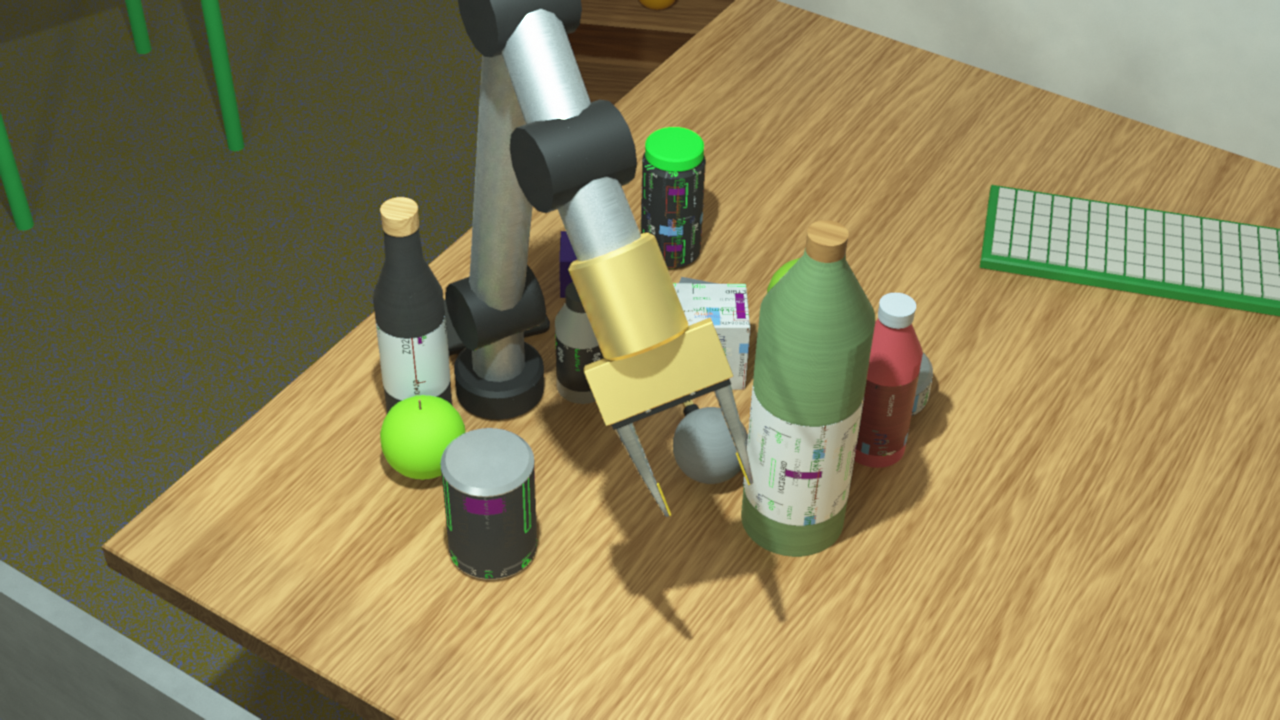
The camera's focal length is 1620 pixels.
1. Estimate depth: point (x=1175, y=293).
1.60m
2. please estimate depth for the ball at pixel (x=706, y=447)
1.37m
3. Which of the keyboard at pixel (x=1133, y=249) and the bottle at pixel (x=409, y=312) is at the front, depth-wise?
The bottle
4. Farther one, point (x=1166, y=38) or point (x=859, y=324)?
Point (x=1166, y=38)
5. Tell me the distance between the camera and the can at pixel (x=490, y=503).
1.26m
